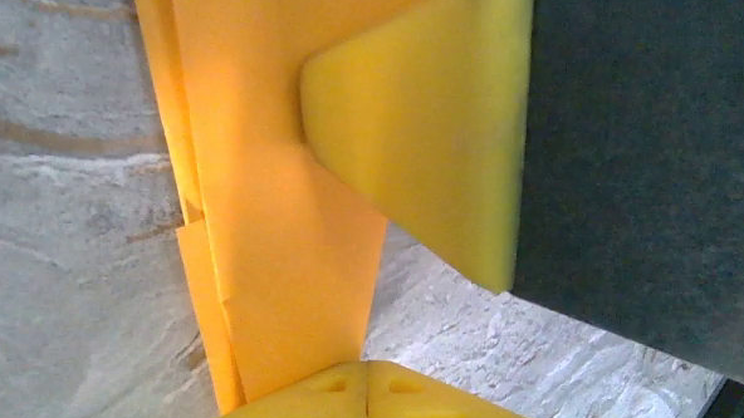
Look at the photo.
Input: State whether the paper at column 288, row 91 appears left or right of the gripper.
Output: left
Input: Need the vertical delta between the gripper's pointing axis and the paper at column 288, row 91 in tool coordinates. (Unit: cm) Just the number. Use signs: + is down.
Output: -5.5
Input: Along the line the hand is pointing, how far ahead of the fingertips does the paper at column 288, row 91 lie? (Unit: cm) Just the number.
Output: 0.7
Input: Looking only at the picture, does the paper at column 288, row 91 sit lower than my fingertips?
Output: no
